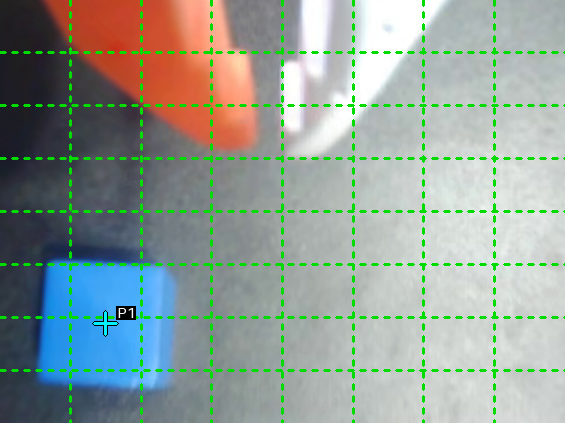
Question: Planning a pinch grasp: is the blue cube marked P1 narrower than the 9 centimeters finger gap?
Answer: Yes.

